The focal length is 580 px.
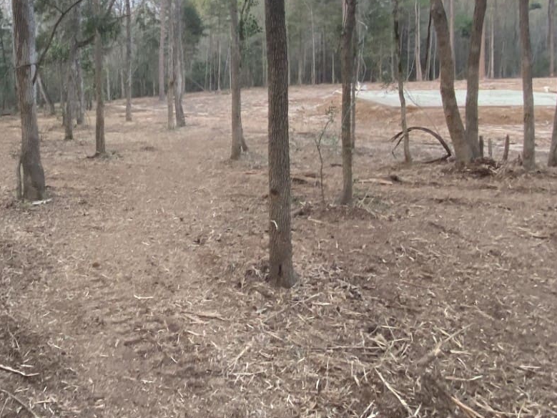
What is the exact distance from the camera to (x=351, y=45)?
592 centimetres

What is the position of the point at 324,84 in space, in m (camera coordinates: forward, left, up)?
(45.30, -3.13, 9.75)

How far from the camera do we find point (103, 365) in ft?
11.7

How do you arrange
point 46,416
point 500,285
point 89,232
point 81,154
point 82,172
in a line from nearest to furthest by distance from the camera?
point 46,416
point 500,285
point 89,232
point 82,172
point 81,154

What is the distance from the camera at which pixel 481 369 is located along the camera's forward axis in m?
3.92

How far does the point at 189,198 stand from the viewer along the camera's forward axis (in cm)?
771

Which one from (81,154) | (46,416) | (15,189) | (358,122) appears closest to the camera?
(46,416)

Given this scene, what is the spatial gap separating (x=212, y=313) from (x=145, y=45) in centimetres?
3725

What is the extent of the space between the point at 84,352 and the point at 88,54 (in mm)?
20962

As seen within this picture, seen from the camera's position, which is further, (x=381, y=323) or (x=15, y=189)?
(x=15, y=189)

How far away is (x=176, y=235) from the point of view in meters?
5.97

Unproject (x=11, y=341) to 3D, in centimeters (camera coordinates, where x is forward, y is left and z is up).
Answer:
(367, 176, -87)

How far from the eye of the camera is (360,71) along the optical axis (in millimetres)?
36193

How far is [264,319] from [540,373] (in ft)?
5.20

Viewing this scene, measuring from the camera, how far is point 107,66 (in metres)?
35.5

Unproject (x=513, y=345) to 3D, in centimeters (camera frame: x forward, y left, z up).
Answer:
(423, -138, -79)

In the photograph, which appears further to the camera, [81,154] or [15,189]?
[81,154]

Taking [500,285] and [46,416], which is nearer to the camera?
[46,416]

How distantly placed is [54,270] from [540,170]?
24.8 ft

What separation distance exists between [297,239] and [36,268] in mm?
2431

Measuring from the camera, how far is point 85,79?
2595 cm

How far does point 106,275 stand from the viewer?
4.84 meters

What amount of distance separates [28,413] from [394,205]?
16.6ft
